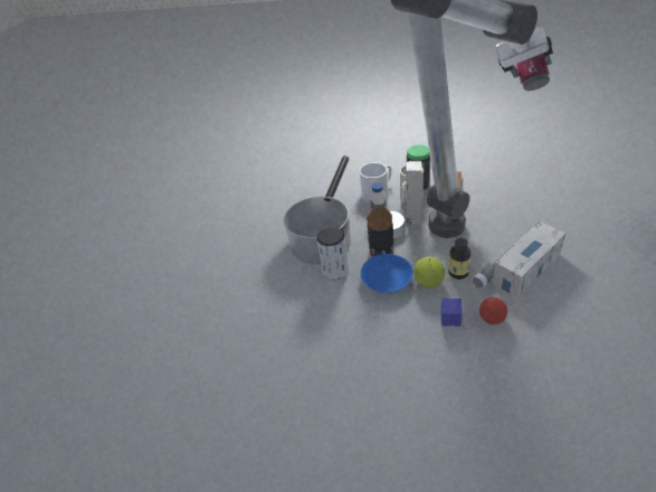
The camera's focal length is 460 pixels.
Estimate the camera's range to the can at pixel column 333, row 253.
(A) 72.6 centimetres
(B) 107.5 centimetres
B
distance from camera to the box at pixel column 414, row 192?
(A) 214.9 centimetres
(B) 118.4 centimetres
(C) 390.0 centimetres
B
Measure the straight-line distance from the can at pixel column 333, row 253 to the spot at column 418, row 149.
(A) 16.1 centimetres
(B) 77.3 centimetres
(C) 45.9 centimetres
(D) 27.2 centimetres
C
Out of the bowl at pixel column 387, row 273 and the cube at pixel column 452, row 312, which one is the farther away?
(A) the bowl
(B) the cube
A
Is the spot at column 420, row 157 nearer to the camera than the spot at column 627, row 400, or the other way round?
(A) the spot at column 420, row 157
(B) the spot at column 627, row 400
B
